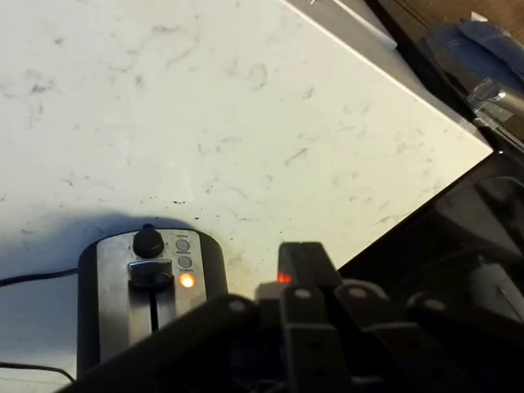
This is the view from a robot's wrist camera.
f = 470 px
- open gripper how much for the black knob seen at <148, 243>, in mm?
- I'd put it at 28 mm.
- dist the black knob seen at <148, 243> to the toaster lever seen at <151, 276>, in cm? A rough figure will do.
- Roughly 3 cm.
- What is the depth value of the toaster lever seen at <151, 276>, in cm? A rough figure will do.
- 43 cm, roughly.
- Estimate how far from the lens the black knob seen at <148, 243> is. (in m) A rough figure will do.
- The camera is 0.43 m from the black knob seen at <148, 243>.
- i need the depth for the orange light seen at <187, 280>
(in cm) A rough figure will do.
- I'd estimate 43 cm.
